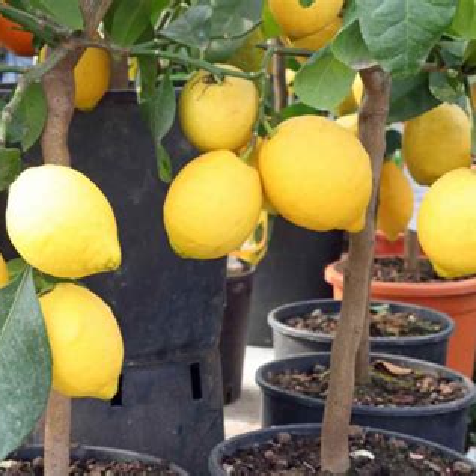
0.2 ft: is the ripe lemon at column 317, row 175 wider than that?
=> Yes
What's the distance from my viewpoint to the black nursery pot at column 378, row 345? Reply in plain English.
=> Seen from the camera, the black nursery pot at column 378, row 345 lies at a depth of 6.0 ft.
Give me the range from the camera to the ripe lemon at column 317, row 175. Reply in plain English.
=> Seen from the camera, the ripe lemon at column 317, row 175 lies at a depth of 3.7 ft.
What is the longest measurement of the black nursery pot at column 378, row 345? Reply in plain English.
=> The physical length of the black nursery pot at column 378, row 345 comes to roughly 0.7 ft.
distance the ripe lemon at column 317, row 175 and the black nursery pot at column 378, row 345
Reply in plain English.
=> A string stretched from the ripe lemon at column 317, row 175 to the black nursery pot at column 378, row 345 would measure 2.4 ft.
